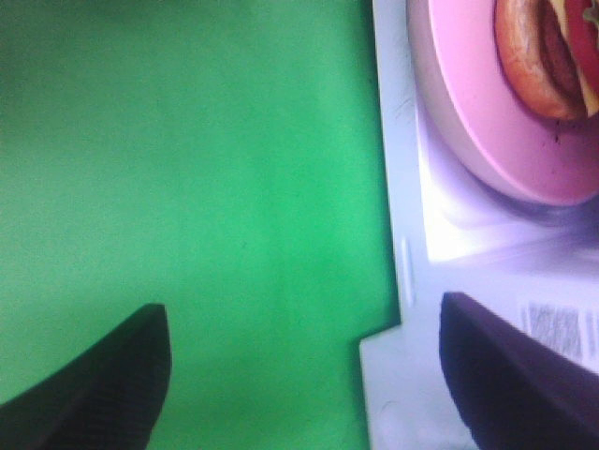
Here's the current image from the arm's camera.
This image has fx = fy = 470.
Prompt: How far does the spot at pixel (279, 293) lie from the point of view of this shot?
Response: ~26.6 cm

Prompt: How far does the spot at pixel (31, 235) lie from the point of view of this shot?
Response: ~20.1 cm

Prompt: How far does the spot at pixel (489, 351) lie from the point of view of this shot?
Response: ~9.6 cm

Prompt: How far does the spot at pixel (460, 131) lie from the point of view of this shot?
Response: ~23.1 cm

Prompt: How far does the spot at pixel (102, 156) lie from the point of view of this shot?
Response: ~21.5 cm

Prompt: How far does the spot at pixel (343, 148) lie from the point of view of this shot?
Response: ~28.9 cm

